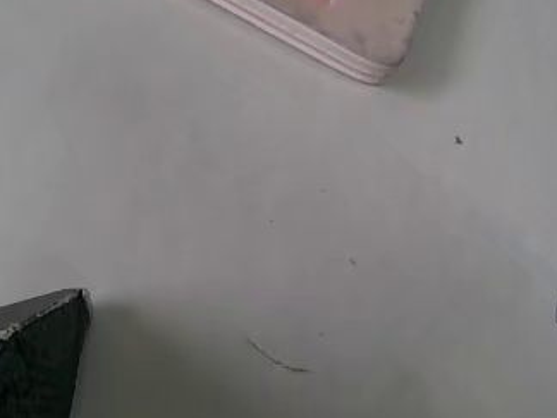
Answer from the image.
distance between the point at (294, 64) and the point at (361, 234) (inches)	1.4
distance between the point at (289, 43) and the point at (367, 226) (inches)	1.5
distance between the point at (114, 322) and the point at (516, 133) (inches)	3.5
the point at (289, 43) z-depth (inches)	5.1
the point at (114, 322) depth estimate (inches)	4.0
